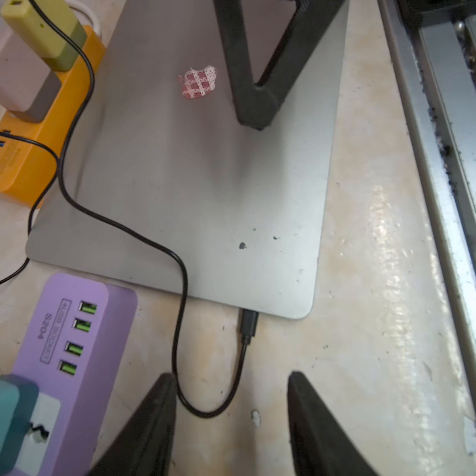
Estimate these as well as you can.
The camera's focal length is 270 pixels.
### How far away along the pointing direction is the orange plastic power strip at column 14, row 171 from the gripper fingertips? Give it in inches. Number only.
5.6

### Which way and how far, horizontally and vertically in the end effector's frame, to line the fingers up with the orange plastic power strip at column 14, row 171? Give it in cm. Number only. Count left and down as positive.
[16.4, -3.6]

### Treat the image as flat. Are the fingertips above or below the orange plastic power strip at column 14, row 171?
below

